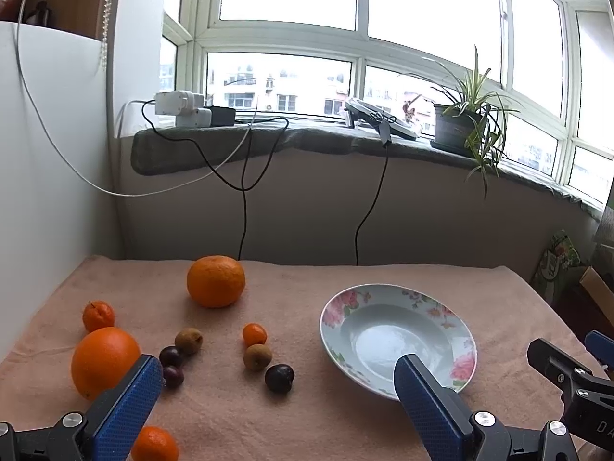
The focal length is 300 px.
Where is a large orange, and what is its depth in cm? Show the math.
Location: (215, 278)
Edges: (186, 281), (245, 281)
Size in pixels = 245 - 186 = 59 px
Actual size ≈ 7.0 cm
Depth = focal length × actual size / size in pixels = 300 × 7.0 / 59 = 35.6 cm
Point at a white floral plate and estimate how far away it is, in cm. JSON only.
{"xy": [370, 326], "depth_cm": 32.8}
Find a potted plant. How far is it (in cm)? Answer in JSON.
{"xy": [472, 125], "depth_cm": 46.8}
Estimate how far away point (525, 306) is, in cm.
37.5
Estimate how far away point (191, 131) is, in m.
0.474
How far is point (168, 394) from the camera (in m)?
0.244
